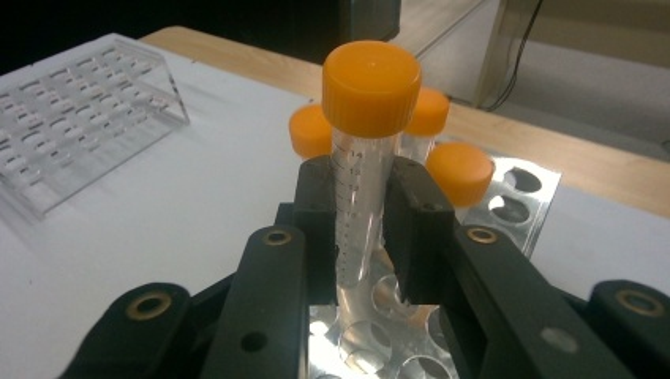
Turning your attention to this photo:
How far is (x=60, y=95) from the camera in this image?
27.5 cm

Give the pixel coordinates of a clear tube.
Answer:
(359, 206)

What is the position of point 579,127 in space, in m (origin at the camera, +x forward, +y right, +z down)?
(1.421, 1.025, -0.265)

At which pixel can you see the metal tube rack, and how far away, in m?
[512, 185], 0.177 m

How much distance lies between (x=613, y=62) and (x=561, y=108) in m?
0.619

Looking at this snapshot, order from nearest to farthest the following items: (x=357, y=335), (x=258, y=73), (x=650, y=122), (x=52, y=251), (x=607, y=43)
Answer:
1. (x=357, y=335)
2. (x=52, y=251)
3. (x=258, y=73)
4. (x=607, y=43)
5. (x=650, y=122)

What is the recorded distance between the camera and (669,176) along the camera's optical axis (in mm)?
302

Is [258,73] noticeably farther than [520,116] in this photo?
No

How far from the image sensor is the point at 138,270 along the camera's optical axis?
238 mm

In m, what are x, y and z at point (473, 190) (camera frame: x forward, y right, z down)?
(0.106, 0.043, 0.000)

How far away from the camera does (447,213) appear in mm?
75

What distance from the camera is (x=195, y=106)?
381 mm

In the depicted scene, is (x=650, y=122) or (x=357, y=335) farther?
(x=650, y=122)

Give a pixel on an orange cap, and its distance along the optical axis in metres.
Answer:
(372, 78), 0.063 metres

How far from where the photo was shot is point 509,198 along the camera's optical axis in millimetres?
171

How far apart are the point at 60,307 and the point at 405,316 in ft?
0.751

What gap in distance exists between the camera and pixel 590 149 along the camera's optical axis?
1.086 feet

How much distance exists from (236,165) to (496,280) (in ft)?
0.915

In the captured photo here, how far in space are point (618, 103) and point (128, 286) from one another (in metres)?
1.972

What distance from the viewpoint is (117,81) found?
0.287 metres
